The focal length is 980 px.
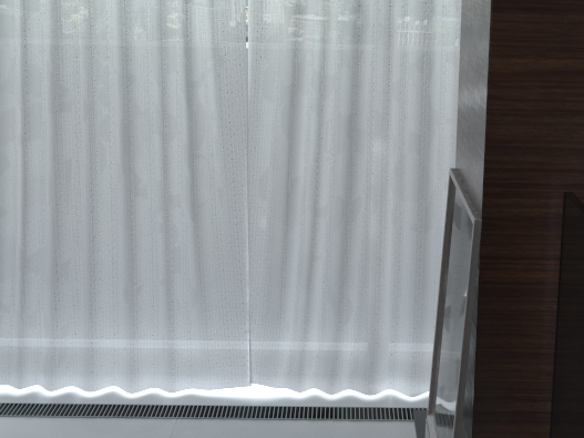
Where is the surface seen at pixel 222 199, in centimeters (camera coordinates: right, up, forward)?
(-27, 8, 382)

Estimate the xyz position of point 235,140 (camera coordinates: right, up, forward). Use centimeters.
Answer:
(-21, 30, 374)

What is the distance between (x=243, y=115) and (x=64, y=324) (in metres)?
1.10

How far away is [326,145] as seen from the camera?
3745 millimetres

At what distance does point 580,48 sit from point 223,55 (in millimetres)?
1938

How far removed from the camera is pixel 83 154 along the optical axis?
3.81 metres

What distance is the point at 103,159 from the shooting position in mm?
3806

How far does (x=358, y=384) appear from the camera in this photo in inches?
157

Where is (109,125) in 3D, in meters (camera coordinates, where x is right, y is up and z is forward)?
(-0.70, 0.36, 3.79)

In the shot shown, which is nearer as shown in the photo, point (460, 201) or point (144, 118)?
point (460, 201)

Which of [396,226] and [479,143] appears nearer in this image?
[479,143]

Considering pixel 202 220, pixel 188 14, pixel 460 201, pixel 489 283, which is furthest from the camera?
pixel 202 220

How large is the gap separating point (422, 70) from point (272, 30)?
584mm

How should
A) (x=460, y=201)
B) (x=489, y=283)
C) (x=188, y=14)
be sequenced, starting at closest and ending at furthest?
1. (x=489, y=283)
2. (x=460, y=201)
3. (x=188, y=14)

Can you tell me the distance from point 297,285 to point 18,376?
117 cm

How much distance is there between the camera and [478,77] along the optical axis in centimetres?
210

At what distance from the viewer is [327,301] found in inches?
155

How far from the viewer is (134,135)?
373 cm

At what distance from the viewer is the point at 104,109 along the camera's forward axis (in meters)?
3.76

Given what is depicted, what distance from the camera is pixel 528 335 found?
2.11m

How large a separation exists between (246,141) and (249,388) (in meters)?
1.04

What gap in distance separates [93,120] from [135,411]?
1128mm

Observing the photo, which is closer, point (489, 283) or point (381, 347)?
point (489, 283)
